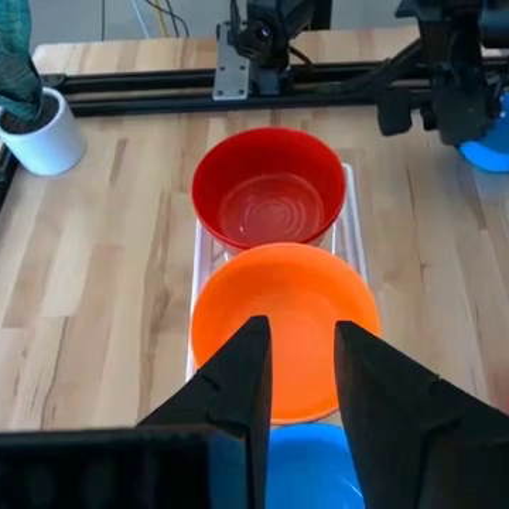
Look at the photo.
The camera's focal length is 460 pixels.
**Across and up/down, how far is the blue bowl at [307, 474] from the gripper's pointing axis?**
Right by 1.5 cm, down by 16.0 cm.

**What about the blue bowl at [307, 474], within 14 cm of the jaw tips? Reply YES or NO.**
NO.

